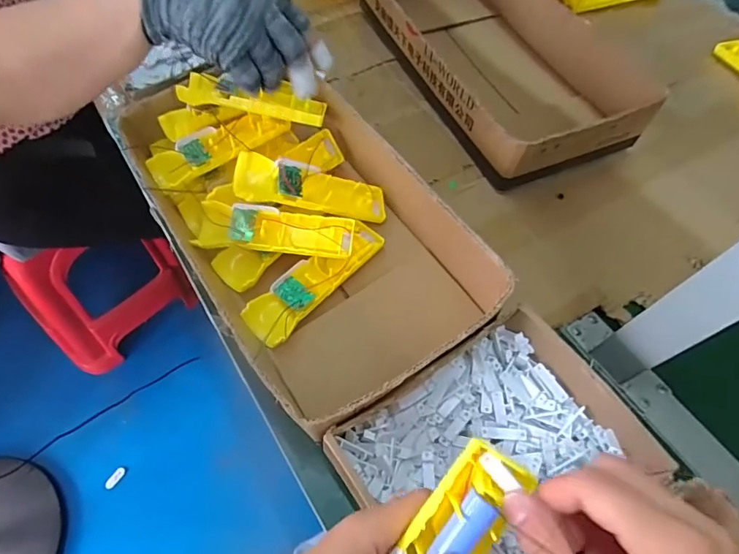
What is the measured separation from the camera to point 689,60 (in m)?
0.724

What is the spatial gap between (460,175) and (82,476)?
1020 millimetres

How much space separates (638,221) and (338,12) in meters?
0.523

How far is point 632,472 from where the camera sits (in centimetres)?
24.3

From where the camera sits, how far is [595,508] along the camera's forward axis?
239 millimetres

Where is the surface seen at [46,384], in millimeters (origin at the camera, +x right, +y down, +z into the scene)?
(-808, 270, 1093)

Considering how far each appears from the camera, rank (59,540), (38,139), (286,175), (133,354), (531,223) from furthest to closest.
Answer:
(133,354) → (59,540) → (38,139) → (531,223) → (286,175)

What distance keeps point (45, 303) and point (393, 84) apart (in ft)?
2.782

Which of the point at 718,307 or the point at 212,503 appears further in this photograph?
the point at 212,503

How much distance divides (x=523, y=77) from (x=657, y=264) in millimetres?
301

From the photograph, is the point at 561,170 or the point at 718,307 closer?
the point at 718,307

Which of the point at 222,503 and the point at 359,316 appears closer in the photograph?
the point at 359,316

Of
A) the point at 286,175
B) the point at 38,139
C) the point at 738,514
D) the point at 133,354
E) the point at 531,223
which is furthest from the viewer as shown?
the point at 133,354

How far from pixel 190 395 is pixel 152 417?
0.098 meters

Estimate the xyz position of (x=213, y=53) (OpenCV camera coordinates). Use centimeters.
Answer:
(-12.6, -17.9, 36.4)

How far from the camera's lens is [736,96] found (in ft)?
2.224

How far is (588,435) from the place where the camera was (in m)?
0.417

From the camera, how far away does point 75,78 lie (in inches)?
15.17

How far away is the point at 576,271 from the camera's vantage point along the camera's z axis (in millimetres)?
533

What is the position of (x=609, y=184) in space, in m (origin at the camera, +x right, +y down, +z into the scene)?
(0.284, -0.111, 0.594)

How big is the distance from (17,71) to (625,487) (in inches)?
20.15

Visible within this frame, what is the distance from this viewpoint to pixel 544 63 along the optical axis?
0.672 metres

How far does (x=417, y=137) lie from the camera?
610 millimetres
